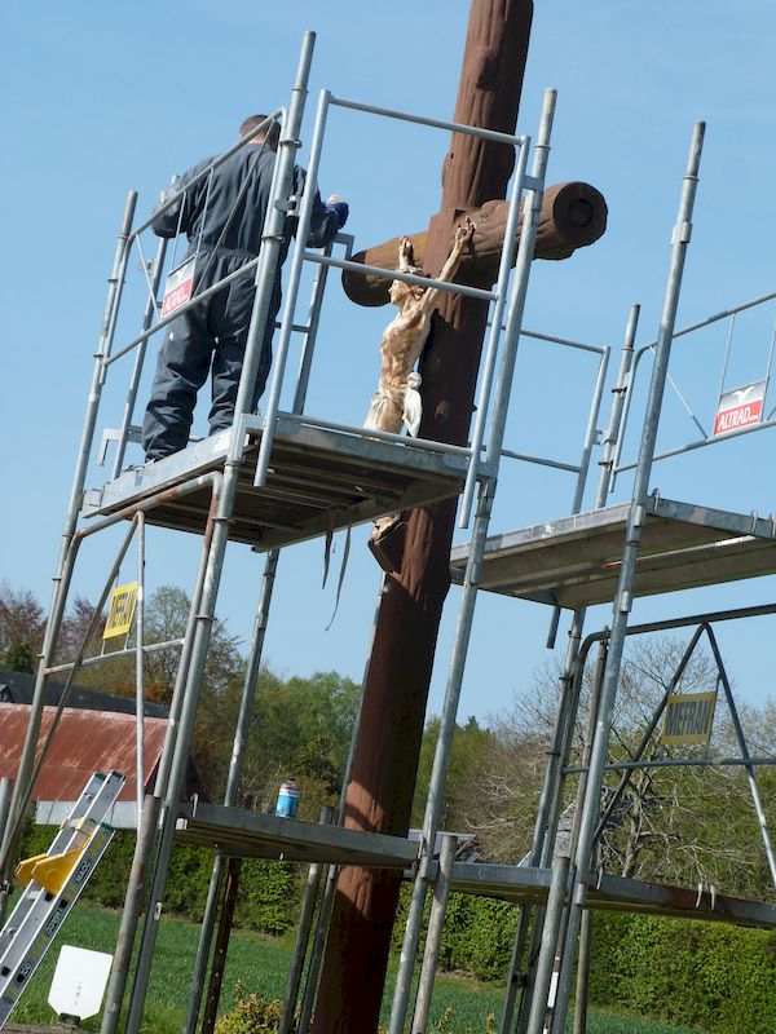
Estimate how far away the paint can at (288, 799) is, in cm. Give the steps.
Edges: (292, 780), (285, 818)
Real size: about 18.1 cm
Size in pixels = sqrt((292 - 285)^2 + (818 - 780)^2) = 39 px
Focal length: about 3100 px
Depth = focal length * real size / size in pixels = 3100 * 18.1 / 39 = 1438.7 cm
